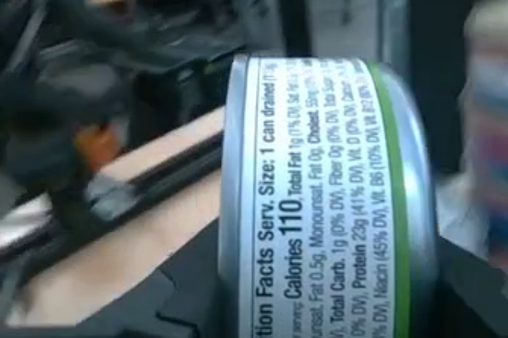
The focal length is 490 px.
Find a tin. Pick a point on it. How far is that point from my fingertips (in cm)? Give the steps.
Where the fingertips would meet: pixel (319, 227), depth ≈ 10.9 cm
Tin: pixel (325, 240), depth ≈ 7.2 cm
Ahead = object depth - fingertip depth = 7.2 - 10.9 = -3.7 cm
Right of the fingertips ≈ -0.3 cm
Down from the fingertips ≈ -0.4 cm
Total distance = sqrt(ahead^2 + right^2 + down^2) = sqrt((-3.7)^2 + (-0.3)^2 + (-0.4)^2) = 3.7 cm
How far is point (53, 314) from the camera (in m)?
0.545
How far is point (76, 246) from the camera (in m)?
0.644
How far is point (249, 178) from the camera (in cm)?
7.6
